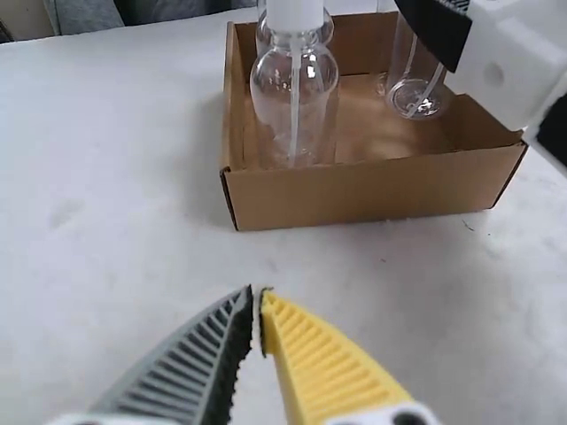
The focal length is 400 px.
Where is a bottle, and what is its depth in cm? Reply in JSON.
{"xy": [294, 79], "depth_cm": 19.1}
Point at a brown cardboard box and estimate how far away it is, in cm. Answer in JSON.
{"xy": [452, 164], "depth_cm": 22.7}
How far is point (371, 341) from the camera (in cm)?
21.5
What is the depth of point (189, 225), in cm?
26.9
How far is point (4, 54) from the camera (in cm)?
41.5
